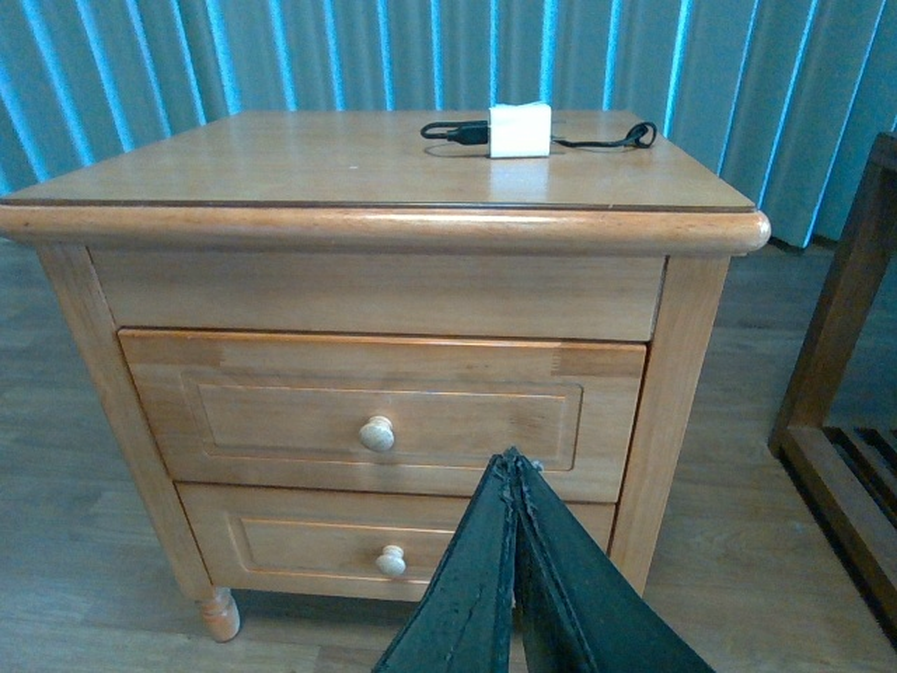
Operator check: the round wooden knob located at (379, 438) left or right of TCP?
left
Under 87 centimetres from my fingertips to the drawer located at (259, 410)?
yes
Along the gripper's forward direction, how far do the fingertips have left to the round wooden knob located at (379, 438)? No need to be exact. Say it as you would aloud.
twenty-four centimetres
